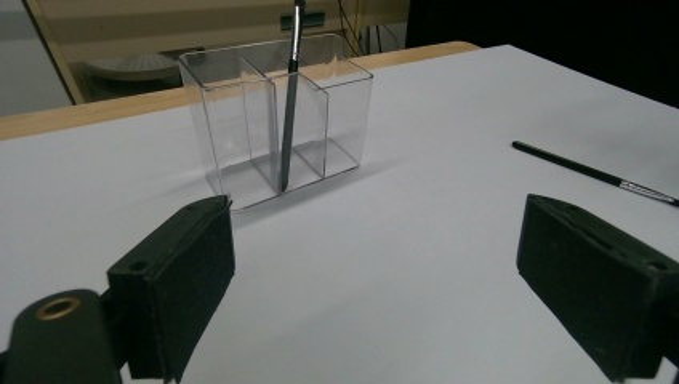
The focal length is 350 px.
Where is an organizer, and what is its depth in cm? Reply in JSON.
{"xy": [250, 117], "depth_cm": 22.4}
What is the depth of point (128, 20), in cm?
115.8
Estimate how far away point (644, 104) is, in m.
0.47
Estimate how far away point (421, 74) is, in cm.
50.0
